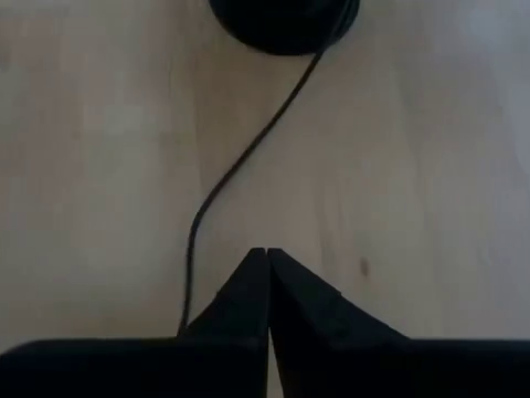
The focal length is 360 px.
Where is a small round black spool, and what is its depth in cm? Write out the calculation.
Pixel: (282, 27)
Edges: (224, 27), (350, 27)
Size in pixels = 350 - 224 = 126 px
Actual size ~ 5.3 cm
Distance = focal length * actual size / size in pixels = 360 * 5.3 / 126 = 15.1 cm
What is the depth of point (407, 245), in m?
0.133
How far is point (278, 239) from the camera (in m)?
0.131
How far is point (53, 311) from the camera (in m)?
0.120
